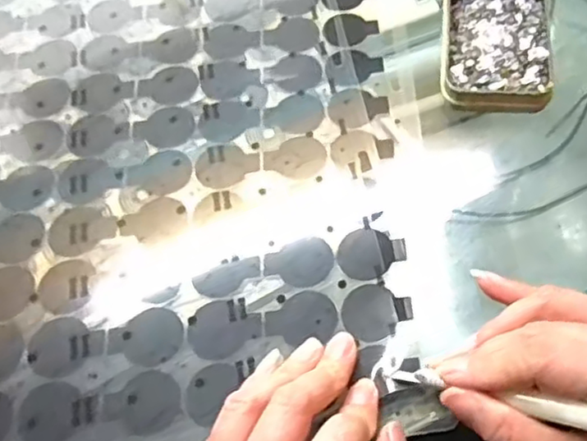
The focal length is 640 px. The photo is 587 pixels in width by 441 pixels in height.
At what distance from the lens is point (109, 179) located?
0.361 metres

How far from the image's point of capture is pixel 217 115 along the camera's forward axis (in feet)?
1.215

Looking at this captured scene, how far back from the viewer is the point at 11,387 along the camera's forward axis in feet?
1.044

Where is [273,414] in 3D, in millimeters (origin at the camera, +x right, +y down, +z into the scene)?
(-6, 75, 257)

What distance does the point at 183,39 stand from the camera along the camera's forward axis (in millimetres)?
402

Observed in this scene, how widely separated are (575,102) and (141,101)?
0.362 metres

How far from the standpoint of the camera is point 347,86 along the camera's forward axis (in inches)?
14.32

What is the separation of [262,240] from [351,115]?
8.7 centimetres

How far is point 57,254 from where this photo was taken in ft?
1.129

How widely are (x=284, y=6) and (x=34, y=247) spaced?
0.649ft

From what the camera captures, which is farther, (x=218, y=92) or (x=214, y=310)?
(x=218, y=92)

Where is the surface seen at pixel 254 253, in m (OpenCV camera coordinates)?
(-0.018, 0.016, 0.325)

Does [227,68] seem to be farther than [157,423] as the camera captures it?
Yes

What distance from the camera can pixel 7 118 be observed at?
0.394 metres

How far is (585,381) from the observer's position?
0.221 m

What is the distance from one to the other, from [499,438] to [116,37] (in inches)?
12.56

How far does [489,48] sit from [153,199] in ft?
0.660

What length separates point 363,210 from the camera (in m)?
0.324

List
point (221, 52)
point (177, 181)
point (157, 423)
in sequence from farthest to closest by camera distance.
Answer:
point (221, 52), point (177, 181), point (157, 423)

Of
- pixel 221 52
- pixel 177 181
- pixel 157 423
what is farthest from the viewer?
pixel 221 52

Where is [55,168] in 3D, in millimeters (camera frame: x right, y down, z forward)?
(-123, -28, 371)

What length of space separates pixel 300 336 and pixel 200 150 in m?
0.119

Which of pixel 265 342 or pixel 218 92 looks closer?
pixel 265 342
